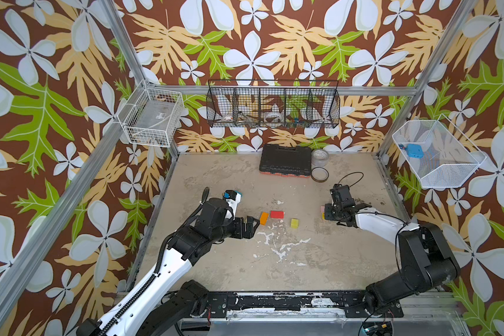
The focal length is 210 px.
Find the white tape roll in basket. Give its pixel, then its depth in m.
(270, 116), 0.998 m
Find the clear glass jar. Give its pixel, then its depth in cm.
(319, 157), 120.2 cm
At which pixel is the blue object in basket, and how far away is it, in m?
(414, 150), 0.873 m
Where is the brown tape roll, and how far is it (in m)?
(318, 174), 1.120 m
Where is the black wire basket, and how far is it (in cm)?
(242, 103), 99.1 cm
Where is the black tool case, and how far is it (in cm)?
(276, 159), 114.9 cm
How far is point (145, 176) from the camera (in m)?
0.98
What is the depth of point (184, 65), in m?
0.88
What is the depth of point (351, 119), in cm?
109.1
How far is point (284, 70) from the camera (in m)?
0.90
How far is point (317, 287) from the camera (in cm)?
79.6
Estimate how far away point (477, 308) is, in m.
0.68
